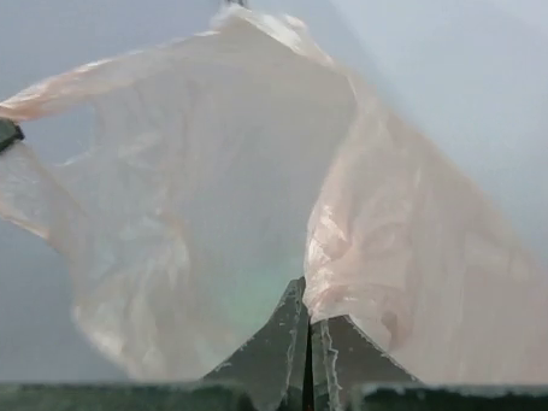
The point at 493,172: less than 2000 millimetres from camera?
Yes

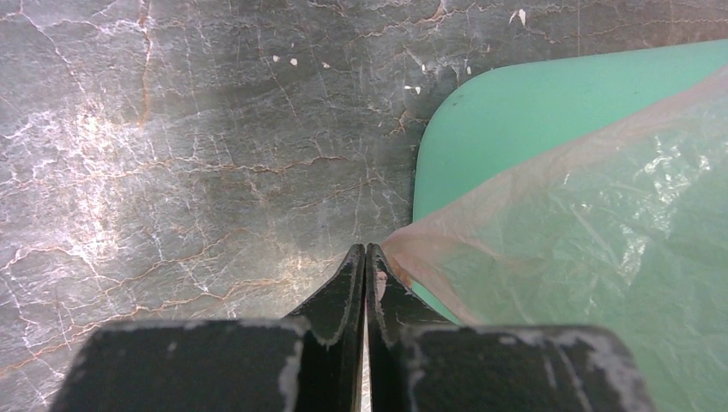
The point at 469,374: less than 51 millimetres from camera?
Yes

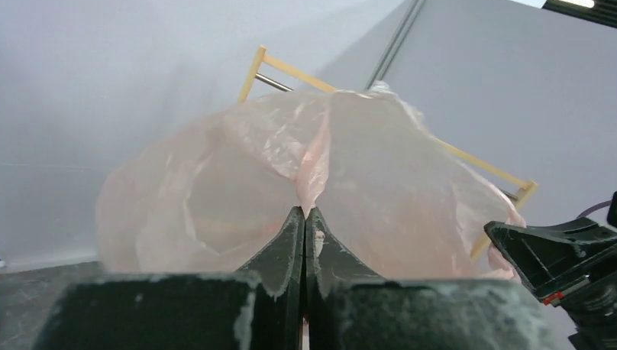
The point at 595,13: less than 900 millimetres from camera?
No

